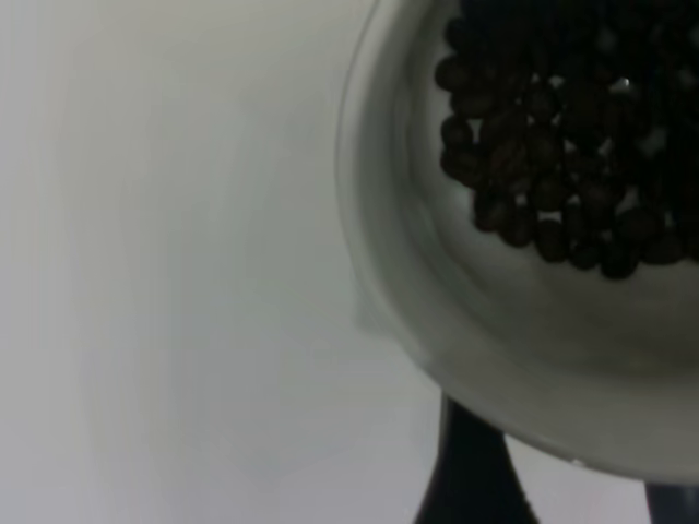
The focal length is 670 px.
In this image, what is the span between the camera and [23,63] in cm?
21.5

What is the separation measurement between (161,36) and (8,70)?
0.057 metres

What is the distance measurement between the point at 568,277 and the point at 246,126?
0.103 meters

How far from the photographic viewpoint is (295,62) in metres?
0.191

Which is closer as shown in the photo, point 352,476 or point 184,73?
point 184,73

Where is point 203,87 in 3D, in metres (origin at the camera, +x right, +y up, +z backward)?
(-0.046, 0.055, -0.201)

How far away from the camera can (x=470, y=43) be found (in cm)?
17.2

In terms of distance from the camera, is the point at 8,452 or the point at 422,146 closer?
the point at 422,146

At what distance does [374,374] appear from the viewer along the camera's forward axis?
217 millimetres

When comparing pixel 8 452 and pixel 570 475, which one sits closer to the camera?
pixel 570 475

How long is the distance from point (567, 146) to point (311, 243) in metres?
0.080

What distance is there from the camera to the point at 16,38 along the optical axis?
213mm

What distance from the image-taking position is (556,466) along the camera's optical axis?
0.688 feet

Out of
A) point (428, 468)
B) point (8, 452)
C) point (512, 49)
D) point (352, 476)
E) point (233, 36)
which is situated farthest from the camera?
point (8, 452)

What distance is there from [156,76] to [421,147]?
0.085m

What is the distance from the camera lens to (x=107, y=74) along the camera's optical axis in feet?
0.684

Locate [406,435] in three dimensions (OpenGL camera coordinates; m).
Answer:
(0.016, -0.054, -0.220)

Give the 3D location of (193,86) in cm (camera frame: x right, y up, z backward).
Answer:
(-4.9, 5.5, -20.2)

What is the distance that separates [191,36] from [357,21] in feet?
0.165

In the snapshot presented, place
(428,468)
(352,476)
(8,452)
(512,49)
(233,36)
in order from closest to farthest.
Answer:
(428,468) → (512,49) → (233,36) → (352,476) → (8,452)

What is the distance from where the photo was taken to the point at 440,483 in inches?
3.62

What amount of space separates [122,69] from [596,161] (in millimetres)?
141

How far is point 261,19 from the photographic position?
7.45 inches
